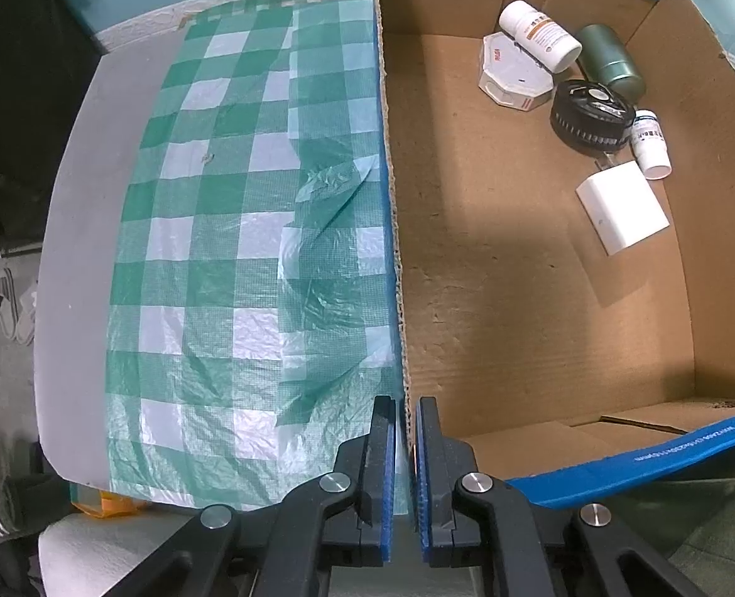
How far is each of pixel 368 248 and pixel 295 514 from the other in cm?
17.3

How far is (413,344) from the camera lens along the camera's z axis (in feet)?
0.70

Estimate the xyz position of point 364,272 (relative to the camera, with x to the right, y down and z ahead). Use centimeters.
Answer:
(-0.2, -1.5, 22.1)

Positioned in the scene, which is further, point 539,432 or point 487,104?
point 487,104

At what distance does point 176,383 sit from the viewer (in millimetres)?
214

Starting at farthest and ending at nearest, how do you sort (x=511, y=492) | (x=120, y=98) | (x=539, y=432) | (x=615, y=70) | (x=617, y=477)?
(x=120, y=98) → (x=615, y=70) → (x=539, y=432) → (x=617, y=477) → (x=511, y=492)

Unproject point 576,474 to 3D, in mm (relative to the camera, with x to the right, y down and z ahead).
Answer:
(67, 58, 102)

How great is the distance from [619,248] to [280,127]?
0.23 meters

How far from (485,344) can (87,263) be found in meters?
0.28

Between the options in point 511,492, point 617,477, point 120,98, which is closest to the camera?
point 511,492

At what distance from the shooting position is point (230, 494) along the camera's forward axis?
20.1cm

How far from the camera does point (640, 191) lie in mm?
196

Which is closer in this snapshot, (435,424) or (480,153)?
(435,424)

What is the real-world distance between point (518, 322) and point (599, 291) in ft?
0.20

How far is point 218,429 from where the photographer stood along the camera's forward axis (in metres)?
0.21

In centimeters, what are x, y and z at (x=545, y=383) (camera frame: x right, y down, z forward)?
(10.4, 5.0, 20.6)

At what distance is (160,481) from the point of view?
0.20m

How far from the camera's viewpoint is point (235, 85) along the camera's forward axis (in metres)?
0.25

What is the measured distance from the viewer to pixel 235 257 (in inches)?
8.91

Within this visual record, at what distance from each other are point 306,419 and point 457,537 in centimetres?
15.4

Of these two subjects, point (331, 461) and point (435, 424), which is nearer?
point (435, 424)

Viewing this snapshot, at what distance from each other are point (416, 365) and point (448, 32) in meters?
0.25

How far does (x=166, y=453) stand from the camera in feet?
0.68
